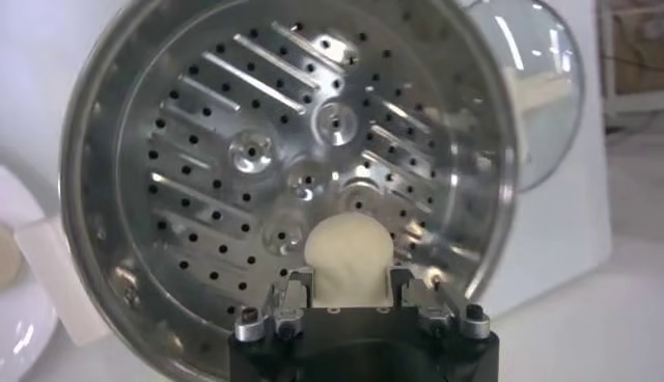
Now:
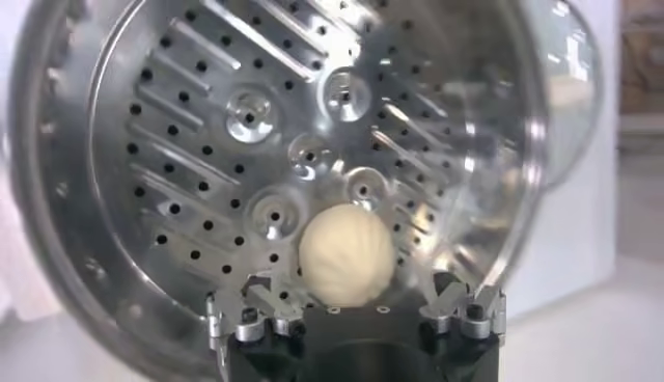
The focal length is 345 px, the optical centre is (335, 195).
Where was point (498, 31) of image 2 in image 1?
[465, 57]
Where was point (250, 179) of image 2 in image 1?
[256, 205]
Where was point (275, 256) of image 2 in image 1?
[284, 271]
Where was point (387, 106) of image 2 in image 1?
[374, 128]
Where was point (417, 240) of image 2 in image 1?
[412, 245]
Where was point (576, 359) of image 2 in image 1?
[577, 341]
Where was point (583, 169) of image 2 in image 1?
[573, 159]
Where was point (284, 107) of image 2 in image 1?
[282, 139]
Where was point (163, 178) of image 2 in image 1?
[181, 211]
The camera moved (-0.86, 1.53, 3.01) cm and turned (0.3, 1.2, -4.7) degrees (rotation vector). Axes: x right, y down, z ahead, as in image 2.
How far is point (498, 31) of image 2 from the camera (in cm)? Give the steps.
Match in image 1: (465, 57)
Lens distortion: small
With the camera's turn undone = (465, 57) rotated by (-0.3, -1.2, 4.7) degrees = (467, 71)
Shift in y = 71 - 31 = 40 px
Pixels from centre = 71 - 195 = -124 px
Depth = (focal length * move down - pixels from centre * move ahead) / shift = (345 * 1.53 - (-124) * 3.01) / 40 = (527.85 - (-373.24)) / 40 = 901.09 / 40 = 22.5 cm
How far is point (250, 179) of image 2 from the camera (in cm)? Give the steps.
Match in image 1: (256, 205)
Lens distortion: small
With the camera's turn undone = (256, 205) rotated by (-0.3, -1.2, 4.7) degrees = (248, 200)
Shift in y = 200 - 179 = 21 px
Pixels from centre = 200 - 195 = 5 px
Depth = (focal length * move down - pixels from centre * move ahead) / shift = (345 * 1.53 - 5 * 3.01) / 21 = (527.85 - 15.05) / 21 = 512.8 / 21 = 24.4 cm
